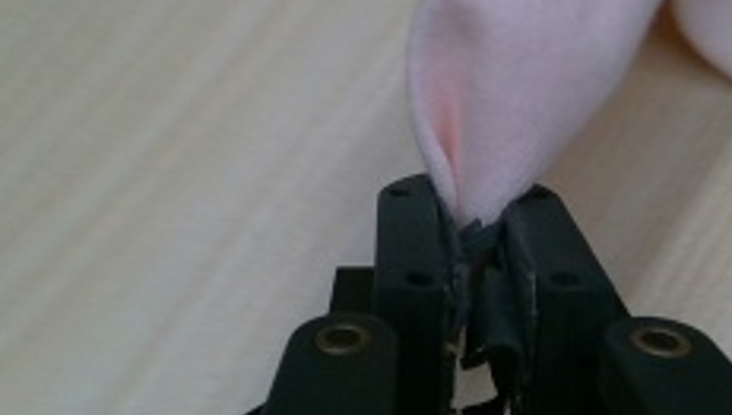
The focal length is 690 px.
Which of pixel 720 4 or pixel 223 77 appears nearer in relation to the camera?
pixel 720 4

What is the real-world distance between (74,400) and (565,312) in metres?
0.102

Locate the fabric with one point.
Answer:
[559,23]

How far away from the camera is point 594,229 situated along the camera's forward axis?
128mm

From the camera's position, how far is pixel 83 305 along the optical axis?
0.143 m

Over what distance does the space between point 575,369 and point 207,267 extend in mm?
84

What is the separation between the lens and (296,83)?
0.152m

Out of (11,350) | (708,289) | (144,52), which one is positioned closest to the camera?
(708,289)

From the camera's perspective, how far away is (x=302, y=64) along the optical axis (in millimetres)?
153

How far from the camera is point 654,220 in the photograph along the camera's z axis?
127 mm

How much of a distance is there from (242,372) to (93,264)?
41 mm

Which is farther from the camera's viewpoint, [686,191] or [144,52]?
[144,52]

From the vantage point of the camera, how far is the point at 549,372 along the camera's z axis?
7.8 centimetres

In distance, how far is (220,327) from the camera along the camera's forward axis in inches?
5.33

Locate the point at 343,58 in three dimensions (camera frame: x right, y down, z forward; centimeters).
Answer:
(-0.5, -3.3, 15.2)

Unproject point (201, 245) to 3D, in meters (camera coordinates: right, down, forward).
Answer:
(-0.033, 0.008, 0.142)

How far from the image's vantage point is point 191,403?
0.131 meters
